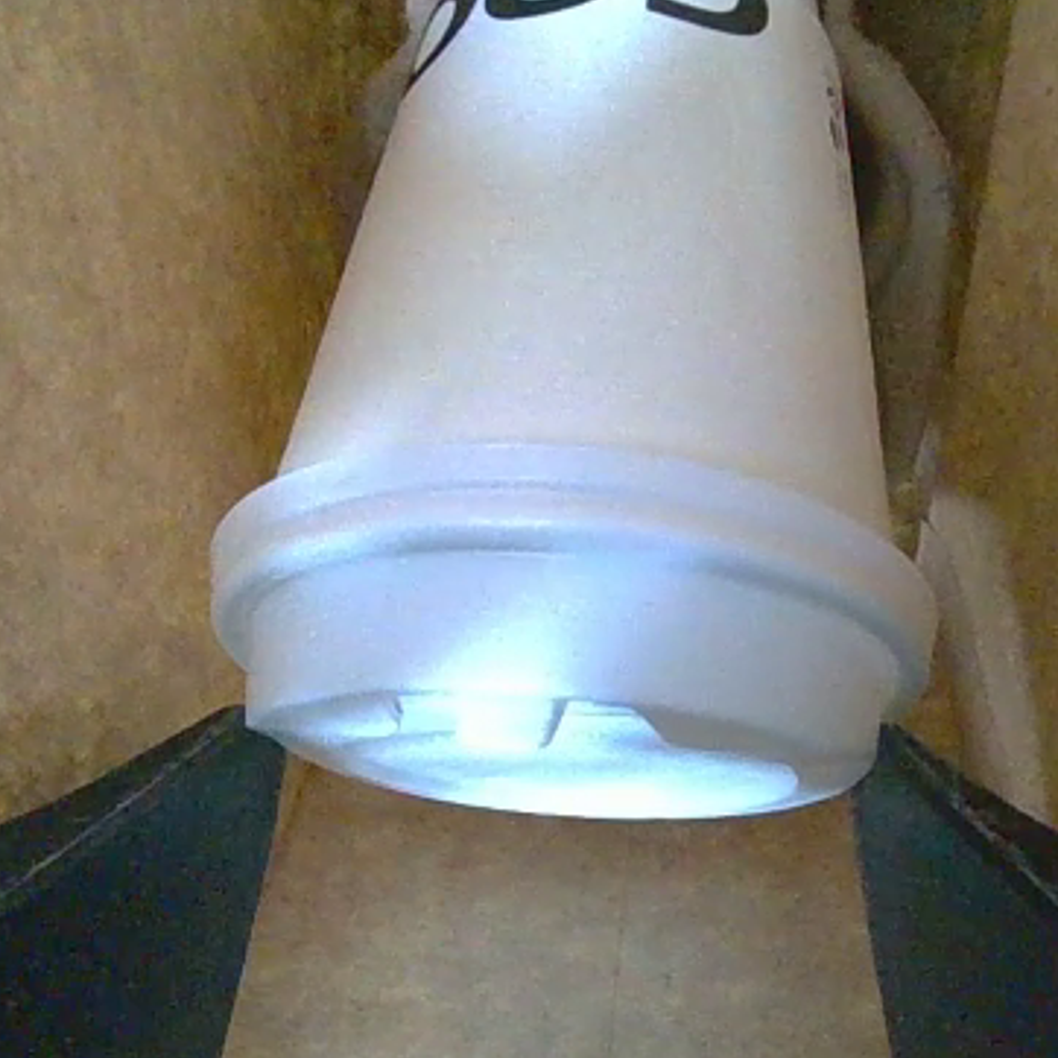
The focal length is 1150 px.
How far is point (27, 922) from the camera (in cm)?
8.5
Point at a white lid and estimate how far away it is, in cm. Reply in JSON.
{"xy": [512, 626], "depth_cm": 10.5}
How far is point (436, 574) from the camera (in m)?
0.107
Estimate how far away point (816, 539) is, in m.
0.111
